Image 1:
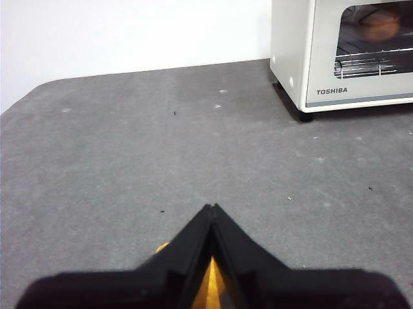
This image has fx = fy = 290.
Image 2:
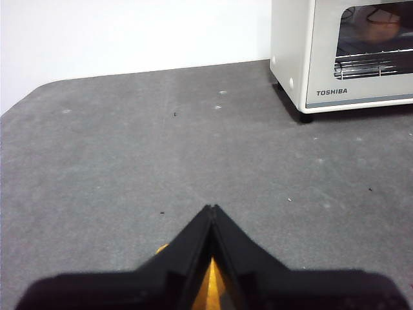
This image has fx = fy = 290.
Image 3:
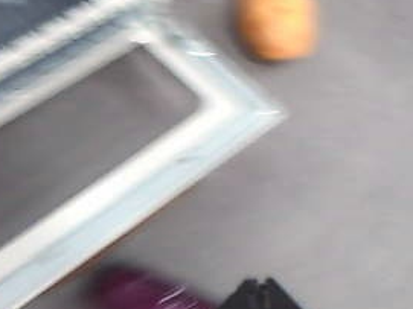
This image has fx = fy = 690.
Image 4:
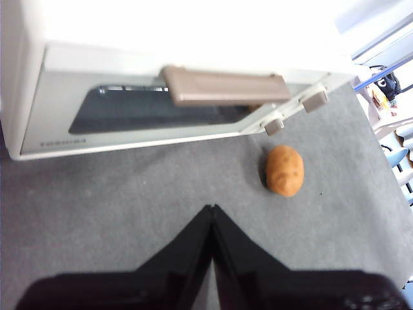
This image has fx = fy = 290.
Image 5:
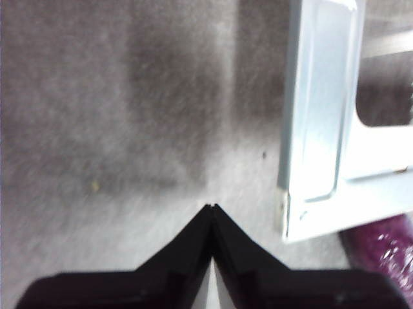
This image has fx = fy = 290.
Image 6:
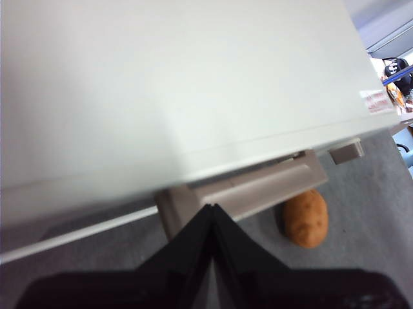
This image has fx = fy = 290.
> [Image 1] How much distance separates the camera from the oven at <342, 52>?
368 millimeters.
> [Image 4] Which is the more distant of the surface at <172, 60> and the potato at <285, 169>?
The potato at <285, 169>.
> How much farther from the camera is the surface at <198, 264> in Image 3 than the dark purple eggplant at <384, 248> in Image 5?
345 millimeters.
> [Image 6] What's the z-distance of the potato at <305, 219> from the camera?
403 millimeters.
